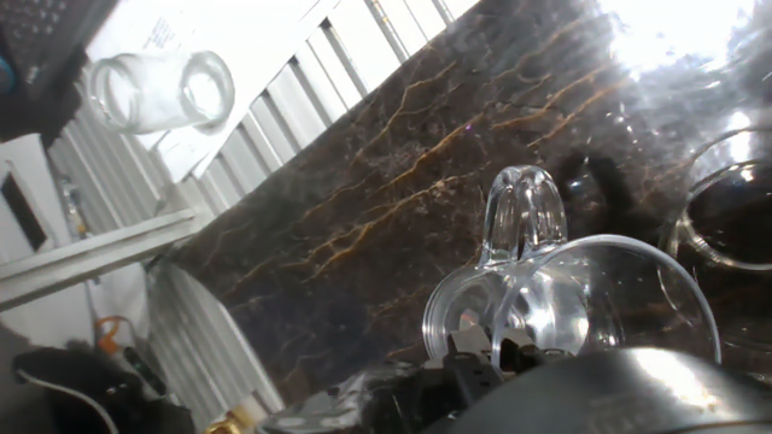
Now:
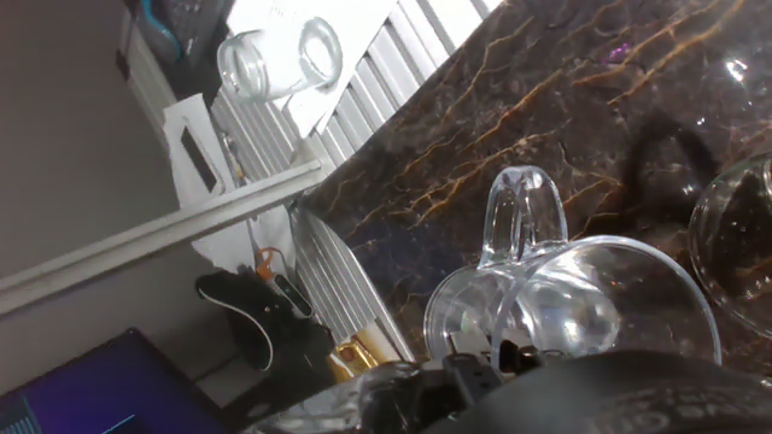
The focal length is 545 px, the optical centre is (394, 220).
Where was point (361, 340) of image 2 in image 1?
[238, 417]
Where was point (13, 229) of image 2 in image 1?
out of view
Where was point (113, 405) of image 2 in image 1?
out of view
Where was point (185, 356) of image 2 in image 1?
out of view
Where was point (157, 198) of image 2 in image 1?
out of view
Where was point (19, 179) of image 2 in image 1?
out of view
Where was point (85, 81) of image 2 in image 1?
out of view
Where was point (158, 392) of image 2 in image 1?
out of view
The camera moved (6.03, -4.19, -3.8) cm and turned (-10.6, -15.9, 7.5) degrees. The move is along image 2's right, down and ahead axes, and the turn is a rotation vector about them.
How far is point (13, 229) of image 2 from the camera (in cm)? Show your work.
In image 1: out of view, so can't triangulate
Estimated depth: about 103.0 cm
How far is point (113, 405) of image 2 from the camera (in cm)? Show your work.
In image 1: out of view, so can't triangulate
Estimated depth: about 87.0 cm
